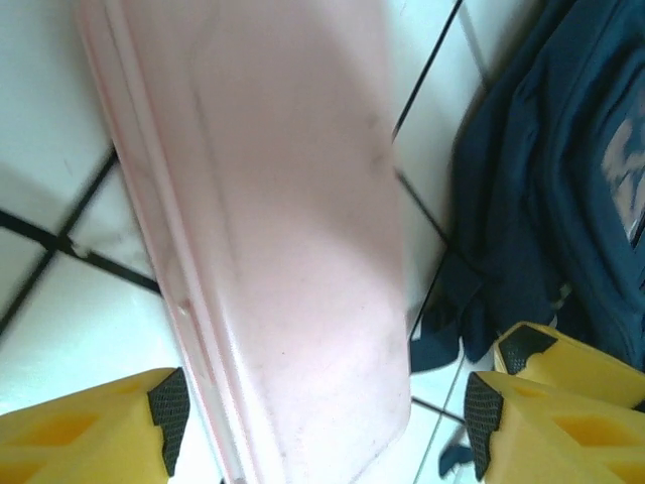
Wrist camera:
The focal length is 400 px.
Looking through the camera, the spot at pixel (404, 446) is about 27.5 cm away.
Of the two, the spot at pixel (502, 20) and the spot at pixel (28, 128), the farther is the spot at pixel (502, 20).
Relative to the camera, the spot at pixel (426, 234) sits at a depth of 23.7 cm.
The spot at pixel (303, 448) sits 13.9 cm from the camera.
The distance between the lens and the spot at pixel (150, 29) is 8.1 cm.
